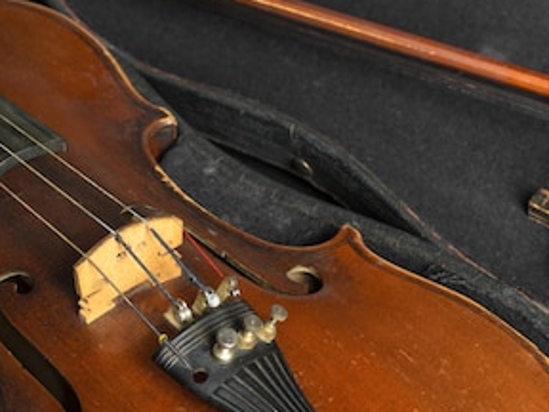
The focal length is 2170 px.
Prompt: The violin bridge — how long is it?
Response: Approximately 1.7 inches.

